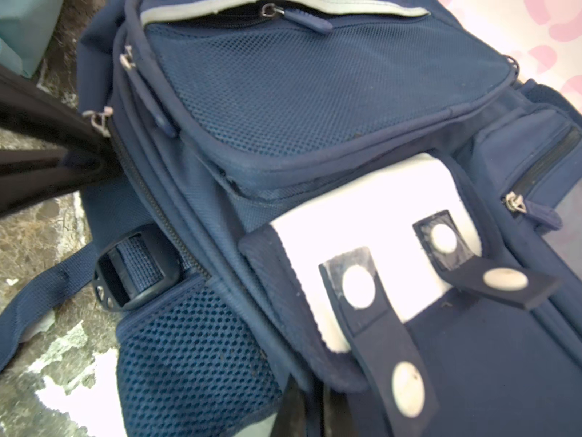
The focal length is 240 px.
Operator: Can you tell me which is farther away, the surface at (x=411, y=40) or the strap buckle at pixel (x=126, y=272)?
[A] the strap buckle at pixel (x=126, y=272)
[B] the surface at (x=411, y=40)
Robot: B
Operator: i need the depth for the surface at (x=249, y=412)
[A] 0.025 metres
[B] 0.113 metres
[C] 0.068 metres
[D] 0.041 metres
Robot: B
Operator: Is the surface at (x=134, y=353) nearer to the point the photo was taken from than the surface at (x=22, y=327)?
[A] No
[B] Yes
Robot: B
